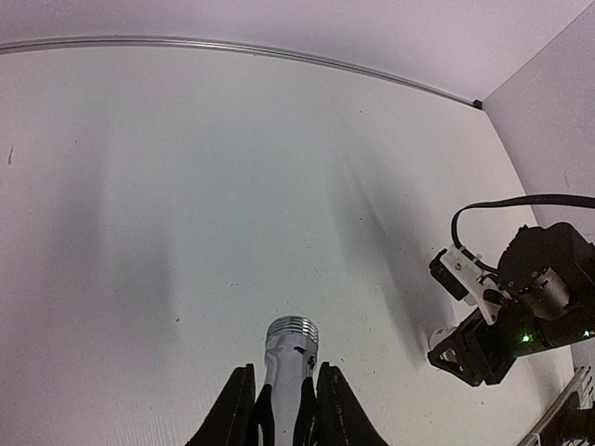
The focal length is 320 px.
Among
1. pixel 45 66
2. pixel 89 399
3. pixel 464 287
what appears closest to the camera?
pixel 89 399

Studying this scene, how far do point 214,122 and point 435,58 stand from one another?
0.504 meters

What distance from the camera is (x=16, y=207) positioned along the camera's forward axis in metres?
0.239

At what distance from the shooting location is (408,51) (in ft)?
1.789

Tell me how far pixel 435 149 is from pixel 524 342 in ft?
1.264

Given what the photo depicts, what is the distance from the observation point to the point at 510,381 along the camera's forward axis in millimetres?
377

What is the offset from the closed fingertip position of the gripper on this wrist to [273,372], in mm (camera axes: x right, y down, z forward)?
(-5, -4, -3)

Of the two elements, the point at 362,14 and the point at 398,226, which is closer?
the point at 398,226

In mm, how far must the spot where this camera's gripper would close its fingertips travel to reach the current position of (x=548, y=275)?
191

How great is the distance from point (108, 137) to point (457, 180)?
1.777ft

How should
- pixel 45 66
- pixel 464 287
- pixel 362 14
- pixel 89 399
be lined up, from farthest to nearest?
1. pixel 362 14
2. pixel 45 66
3. pixel 464 287
4. pixel 89 399

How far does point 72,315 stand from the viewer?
0.228m

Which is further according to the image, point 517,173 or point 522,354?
point 517,173

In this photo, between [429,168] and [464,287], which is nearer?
[464,287]

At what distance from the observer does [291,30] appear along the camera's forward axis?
0.467 meters

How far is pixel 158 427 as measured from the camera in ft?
0.712

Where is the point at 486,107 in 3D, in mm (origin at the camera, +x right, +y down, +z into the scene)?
(545, -304, 723)

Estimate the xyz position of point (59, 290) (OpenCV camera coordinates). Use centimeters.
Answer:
(-21.1, 6.7, 23.1)

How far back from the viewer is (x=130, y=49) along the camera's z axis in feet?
1.206

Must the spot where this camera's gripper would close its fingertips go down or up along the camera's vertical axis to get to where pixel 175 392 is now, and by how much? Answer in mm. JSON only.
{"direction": "down", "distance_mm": 102}

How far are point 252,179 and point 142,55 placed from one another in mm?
247

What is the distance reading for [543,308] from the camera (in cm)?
17.7

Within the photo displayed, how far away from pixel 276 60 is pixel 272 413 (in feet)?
1.595

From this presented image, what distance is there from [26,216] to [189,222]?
6.91 inches

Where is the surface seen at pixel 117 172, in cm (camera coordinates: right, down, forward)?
(-18.1, -4.7, 29.7)

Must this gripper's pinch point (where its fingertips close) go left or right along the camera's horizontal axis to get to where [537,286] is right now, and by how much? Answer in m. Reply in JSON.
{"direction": "right", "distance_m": 0.173}

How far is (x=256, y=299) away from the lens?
30.0 cm
